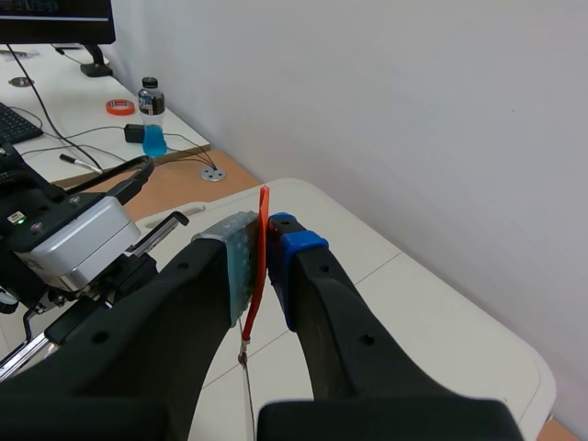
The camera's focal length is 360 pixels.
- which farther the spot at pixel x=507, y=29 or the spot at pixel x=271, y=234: The spot at pixel x=507, y=29
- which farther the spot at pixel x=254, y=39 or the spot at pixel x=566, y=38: The spot at pixel x=254, y=39
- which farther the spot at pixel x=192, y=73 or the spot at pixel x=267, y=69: The spot at pixel x=192, y=73
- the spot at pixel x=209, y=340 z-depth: 0.10 metres
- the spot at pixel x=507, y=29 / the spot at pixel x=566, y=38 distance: 0.07 metres
